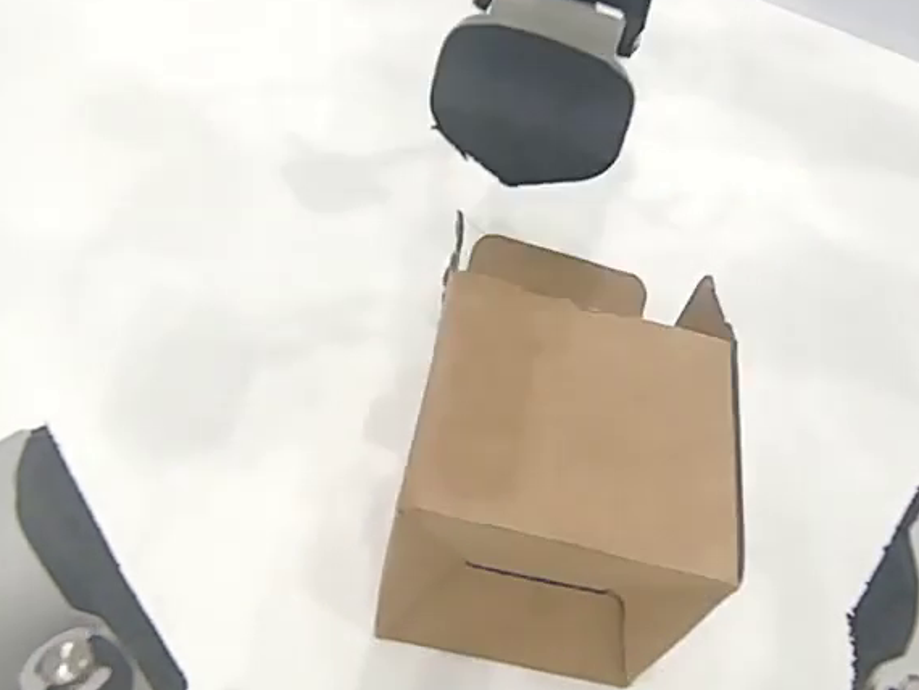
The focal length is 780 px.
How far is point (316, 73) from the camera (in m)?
0.390
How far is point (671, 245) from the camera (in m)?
0.372
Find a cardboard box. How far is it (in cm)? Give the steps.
Pixel: (568, 526)
Edges: (416, 431), (740, 499)
Size in pixels = sqrt((740 - 416)^2 + (499 - 431)^2) = 331 px
Actual size ≈ 8.1 cm
Depth = focal length * actual size / size in pixels = 780 * 8.1 / 331 = 19.1 cm
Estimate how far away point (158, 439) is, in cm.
25.7
